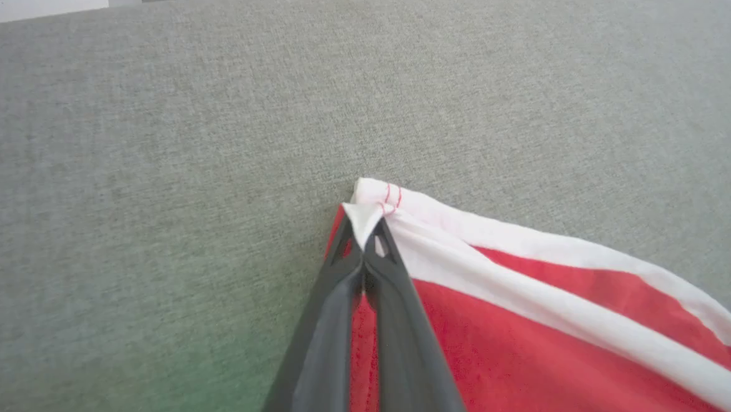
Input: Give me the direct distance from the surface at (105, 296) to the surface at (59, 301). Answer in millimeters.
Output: 14 millimeters
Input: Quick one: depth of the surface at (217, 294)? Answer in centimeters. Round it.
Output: 10 centimeters
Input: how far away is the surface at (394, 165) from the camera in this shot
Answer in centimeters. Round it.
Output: 14 centimeters
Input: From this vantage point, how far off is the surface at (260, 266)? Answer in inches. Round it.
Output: 4 inches
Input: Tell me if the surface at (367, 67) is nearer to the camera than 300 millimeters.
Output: Yes
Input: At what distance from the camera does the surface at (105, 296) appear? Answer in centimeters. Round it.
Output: 9 centimeters
